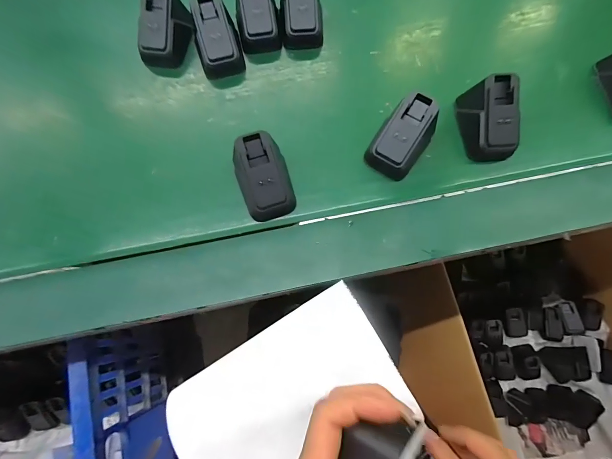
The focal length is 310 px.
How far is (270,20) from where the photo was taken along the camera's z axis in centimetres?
31.0

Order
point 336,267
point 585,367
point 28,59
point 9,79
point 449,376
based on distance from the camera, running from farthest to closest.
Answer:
point 28,59 > point 9,79 > point 585,367 > point 449,376 > point 336,267

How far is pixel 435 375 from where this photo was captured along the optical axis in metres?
0.55

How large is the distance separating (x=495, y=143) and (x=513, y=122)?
0.91 inches

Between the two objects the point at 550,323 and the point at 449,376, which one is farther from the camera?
the point at 550,323

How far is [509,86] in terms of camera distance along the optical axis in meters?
0.27

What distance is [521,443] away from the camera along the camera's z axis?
2.074 ft

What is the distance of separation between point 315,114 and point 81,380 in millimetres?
351

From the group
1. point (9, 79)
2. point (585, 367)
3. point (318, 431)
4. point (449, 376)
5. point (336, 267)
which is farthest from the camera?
point (9, 79)

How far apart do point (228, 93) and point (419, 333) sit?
1.686 feet

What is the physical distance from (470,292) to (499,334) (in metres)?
0.10

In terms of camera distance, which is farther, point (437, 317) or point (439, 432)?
point (437, 317)

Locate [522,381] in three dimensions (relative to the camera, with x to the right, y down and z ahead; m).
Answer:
(0.449, 0.316, 0.643)

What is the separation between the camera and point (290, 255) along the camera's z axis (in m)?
0.26

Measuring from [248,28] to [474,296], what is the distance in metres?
0.65

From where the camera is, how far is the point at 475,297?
662 millimetres

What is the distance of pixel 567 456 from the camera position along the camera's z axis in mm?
620

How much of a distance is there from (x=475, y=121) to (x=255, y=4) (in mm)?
238

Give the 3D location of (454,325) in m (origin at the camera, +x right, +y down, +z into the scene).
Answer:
(0.269, 0.175, 0.563)

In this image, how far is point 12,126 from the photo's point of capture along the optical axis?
103.4 cm

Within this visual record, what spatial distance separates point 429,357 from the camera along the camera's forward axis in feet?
1.85

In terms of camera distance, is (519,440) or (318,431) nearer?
(318,431)

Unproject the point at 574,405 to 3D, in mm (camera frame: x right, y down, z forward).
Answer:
(546, 359, 632)
